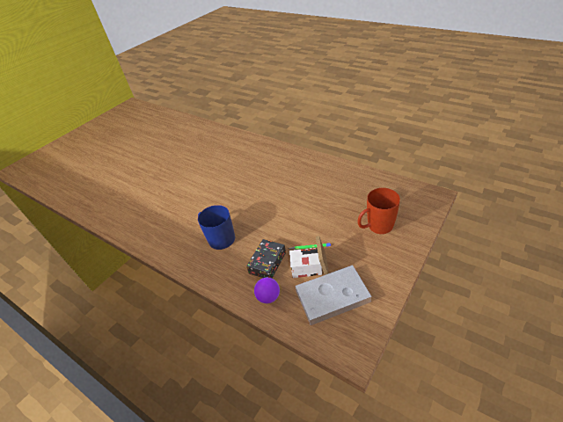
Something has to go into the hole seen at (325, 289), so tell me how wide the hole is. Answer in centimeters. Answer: Around 3.7 cm
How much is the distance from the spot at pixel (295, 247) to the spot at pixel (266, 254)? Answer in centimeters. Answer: Around 9.4 cm
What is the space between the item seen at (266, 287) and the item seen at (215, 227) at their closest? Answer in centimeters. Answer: Around 19.4 cm
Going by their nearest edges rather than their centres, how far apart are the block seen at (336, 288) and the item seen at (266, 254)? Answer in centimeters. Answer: Around 8.1 cm
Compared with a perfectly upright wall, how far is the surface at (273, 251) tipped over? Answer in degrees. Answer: Around 90°
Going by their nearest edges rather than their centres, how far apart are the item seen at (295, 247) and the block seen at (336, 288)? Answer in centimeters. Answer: Around 10.6 cm
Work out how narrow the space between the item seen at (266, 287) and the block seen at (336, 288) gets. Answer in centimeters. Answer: Around 4.2 cm
